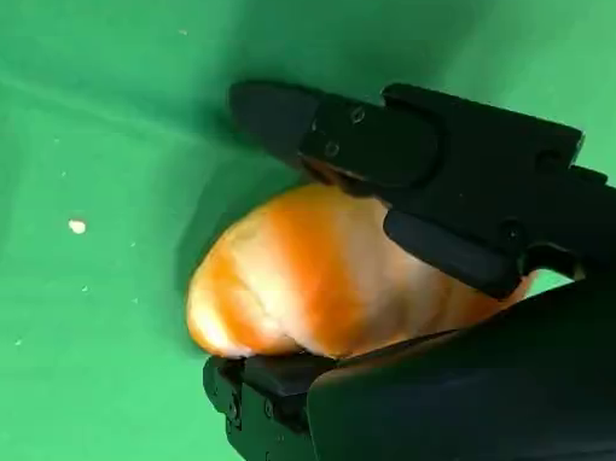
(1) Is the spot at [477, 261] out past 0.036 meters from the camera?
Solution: yes
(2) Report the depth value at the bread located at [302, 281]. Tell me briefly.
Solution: 0.115 meters.
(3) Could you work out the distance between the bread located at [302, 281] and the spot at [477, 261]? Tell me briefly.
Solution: My estimate is 0.046 meters.
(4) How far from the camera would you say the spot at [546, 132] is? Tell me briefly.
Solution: Depth: 0.078 meters.
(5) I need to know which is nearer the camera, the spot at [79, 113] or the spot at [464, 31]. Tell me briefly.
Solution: Should be the spot at [79, 113].
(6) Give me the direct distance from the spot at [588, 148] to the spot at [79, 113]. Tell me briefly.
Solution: 0.174 meters or so.
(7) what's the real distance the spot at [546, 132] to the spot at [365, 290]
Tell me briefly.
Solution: My estimate is 0.053 meters.
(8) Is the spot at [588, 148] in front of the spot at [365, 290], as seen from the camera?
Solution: no
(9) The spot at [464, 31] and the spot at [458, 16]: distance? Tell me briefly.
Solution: My estimate is 0.006 meters.
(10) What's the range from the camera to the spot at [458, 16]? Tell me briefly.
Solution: 0.130 meters or so.
